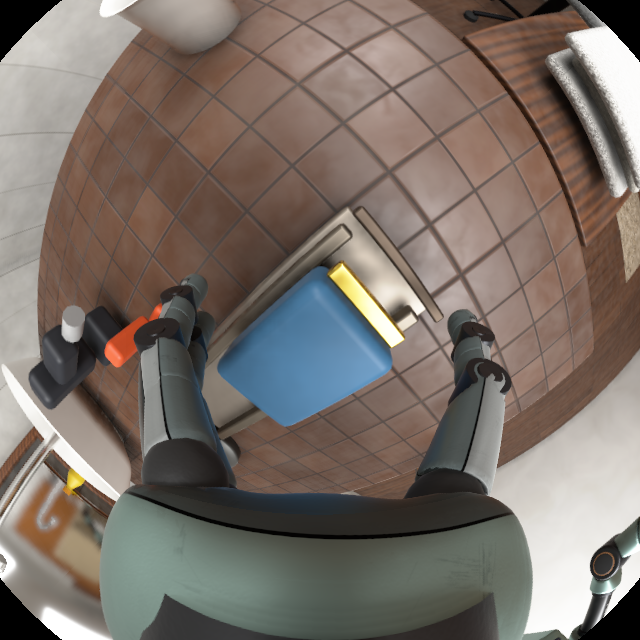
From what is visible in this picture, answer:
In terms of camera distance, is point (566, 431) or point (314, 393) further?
point (566, 431)

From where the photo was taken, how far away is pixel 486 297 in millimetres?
185

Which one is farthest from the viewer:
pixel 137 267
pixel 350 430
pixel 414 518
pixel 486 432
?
pixel 350 430

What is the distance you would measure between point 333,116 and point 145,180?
0.578ft

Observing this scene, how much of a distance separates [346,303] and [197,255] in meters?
0.15

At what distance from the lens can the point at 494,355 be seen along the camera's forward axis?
0.686 ft

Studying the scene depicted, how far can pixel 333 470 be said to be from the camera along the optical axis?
1.055ft

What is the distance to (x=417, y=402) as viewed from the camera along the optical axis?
24.4 cm

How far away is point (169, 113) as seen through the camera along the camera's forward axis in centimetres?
13.6

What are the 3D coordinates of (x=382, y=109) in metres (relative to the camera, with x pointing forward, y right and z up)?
(0.130, 0.045, 0.153)

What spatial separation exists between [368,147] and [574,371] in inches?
81.63

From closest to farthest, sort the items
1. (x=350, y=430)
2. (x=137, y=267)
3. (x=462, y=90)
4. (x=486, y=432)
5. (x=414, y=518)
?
(x=414, y=518) < (x=486, y=432) < (x=462, y=90) < (x=137, y=267) < (x=350, y=430)

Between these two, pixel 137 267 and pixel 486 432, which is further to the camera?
pixel 137 267

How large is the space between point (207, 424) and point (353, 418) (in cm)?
23.9

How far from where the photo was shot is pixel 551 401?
3.950 ft

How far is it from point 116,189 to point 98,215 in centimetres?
4.5

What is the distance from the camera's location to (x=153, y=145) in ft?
0.49

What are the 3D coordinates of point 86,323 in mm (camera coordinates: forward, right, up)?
(186, -256, -4)

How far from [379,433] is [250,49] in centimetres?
41.3

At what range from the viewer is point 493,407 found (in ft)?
0.20

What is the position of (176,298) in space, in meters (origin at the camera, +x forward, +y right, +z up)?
(0.092, -0.060, 0.009)

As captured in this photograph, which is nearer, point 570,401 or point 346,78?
point 346,78

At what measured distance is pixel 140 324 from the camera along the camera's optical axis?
0.568ft
